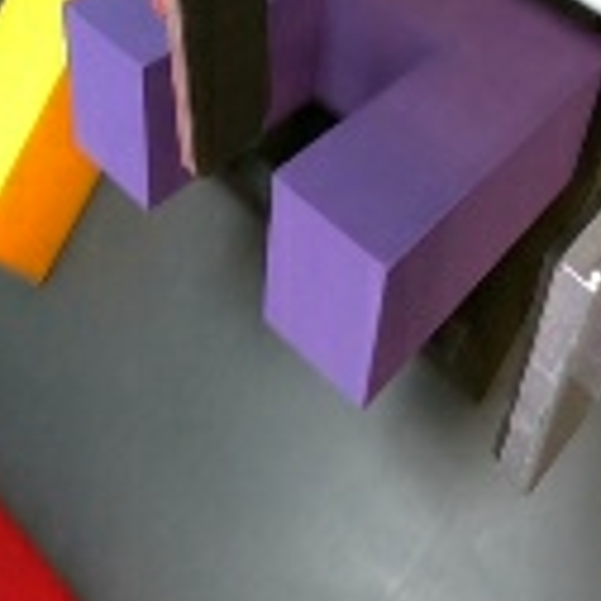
Need depth of point (x=546, y=455) from the camera. Reply in plain English. The distance from the camera to point (x=546, y=455) is 5.0 inches.
Depth of point (x=174, y=274) from the viewer? Reply in plain English. The distance from the camera to point (x=174, y=274) is 10.7 inches.
Is point (x=193, y=527) nearer the camera than point (x=474, y=231), or is it the reverse? Reply in plain English. Depth-wise, of point (x=193, y=527) and point (x=474, y=231), the nearer is point (x=474, y=231).
